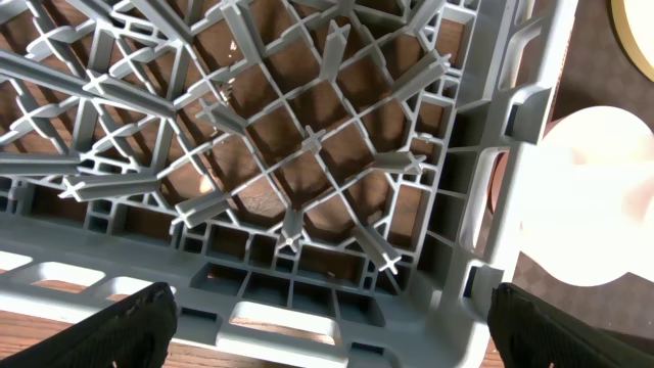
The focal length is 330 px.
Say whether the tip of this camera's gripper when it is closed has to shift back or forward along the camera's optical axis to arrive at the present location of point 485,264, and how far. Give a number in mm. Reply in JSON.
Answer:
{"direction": "forward", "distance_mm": 78}

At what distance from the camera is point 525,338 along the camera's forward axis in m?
0.08

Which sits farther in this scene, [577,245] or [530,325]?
[577,245]

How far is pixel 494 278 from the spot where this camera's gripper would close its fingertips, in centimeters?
11.8

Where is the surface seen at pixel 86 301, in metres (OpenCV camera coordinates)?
(-0.122, 0.058, 0.165)

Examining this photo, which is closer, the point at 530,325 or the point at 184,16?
the point at 530,325

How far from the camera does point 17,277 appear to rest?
16.6 centimetres

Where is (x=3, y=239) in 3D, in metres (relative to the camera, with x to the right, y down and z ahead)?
(-0.198, 0.033, 0.199)

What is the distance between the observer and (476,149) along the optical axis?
210 millimetres

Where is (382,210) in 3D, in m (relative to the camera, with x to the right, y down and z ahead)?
(0.041, 0.020, 0.260)

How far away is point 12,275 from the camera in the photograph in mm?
165

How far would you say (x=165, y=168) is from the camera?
248 mm

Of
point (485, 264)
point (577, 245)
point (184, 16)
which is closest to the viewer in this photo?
point (485, 264)

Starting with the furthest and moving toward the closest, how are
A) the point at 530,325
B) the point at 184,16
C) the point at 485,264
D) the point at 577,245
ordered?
the point at 184,16 → the point at 577,245 → the point at 485,264 → the point at 530,325

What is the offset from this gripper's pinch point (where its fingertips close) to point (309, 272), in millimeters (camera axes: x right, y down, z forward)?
(-15, 35, 164)

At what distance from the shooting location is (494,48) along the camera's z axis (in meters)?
0.21

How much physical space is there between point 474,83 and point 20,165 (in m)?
0.28

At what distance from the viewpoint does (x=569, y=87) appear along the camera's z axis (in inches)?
10.35

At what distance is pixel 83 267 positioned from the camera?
7.45 inches

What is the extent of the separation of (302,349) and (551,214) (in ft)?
0.55

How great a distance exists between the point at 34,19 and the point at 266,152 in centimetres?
17.9

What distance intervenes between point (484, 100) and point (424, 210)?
89mm

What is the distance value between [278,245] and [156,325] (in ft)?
0.51

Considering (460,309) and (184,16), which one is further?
(184,16)

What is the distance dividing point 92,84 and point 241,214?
133mm

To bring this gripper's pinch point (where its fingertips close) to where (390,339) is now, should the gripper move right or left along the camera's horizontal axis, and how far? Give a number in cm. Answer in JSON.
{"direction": "right", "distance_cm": 3.7}

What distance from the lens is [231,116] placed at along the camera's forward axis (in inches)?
8.34
